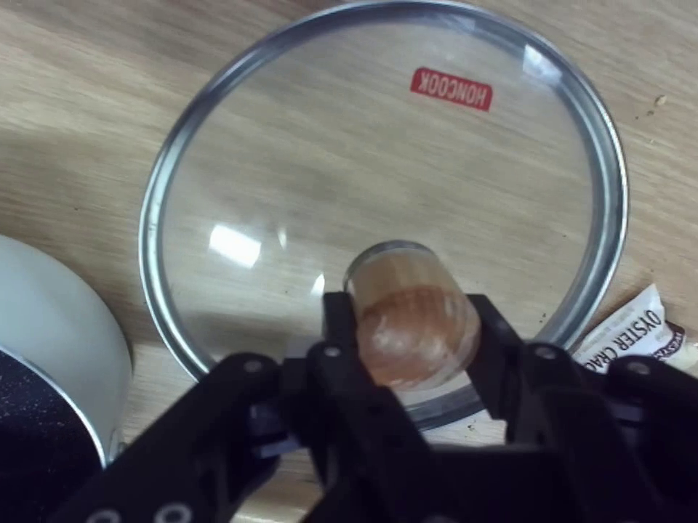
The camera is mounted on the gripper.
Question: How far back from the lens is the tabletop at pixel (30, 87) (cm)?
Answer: Roughly 22.0cm from the viewpoint.

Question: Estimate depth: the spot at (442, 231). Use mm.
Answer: It's 292mm away.

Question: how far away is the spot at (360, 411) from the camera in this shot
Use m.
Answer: 0.096m or so.

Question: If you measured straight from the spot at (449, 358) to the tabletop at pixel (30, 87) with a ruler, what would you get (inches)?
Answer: Straight line: 8.1in.

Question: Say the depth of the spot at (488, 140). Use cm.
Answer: About 27.6cm.

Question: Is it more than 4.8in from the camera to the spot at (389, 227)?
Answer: Yep.

